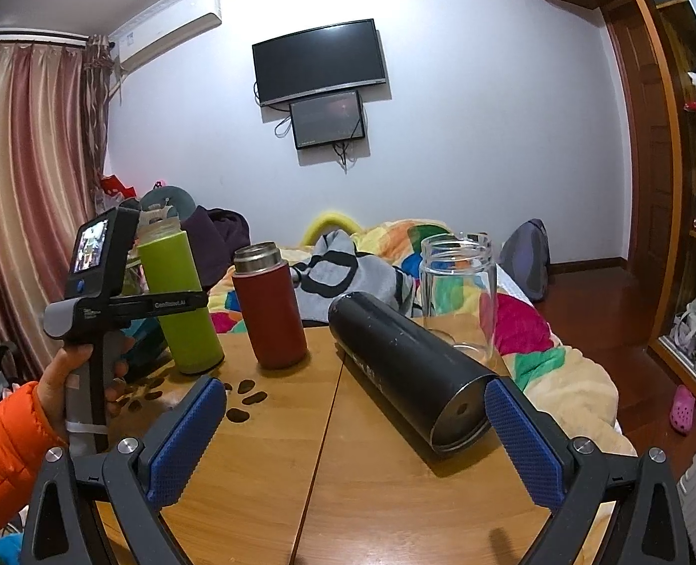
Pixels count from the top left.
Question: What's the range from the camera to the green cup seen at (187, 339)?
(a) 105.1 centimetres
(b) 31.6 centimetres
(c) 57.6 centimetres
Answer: (b)

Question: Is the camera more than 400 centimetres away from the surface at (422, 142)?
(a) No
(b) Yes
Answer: (a)

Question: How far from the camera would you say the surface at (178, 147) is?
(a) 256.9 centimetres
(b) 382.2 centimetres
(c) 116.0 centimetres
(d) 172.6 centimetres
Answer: (d)

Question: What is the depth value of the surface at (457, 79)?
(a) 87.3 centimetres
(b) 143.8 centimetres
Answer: (b)

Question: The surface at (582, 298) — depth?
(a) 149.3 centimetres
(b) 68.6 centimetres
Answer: (a)

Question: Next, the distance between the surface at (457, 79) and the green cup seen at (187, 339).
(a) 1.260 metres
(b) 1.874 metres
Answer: (b)

